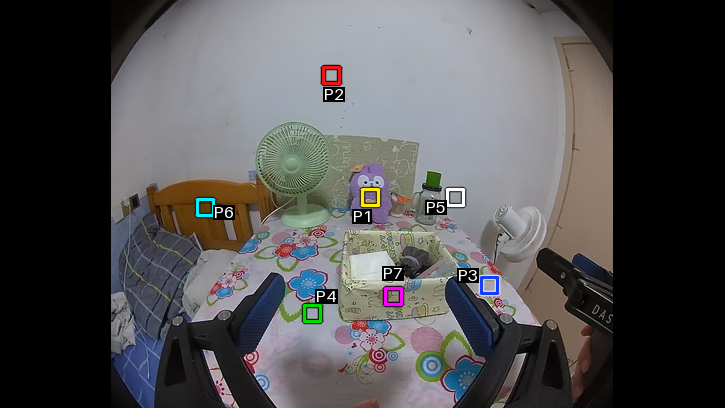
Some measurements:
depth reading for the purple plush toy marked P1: 64 centimeters
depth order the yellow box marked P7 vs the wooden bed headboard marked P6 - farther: the wooden bed headboard
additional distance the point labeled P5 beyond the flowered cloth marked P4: 49 centimeters
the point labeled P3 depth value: 38 centimeters
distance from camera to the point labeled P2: 56 centimeters
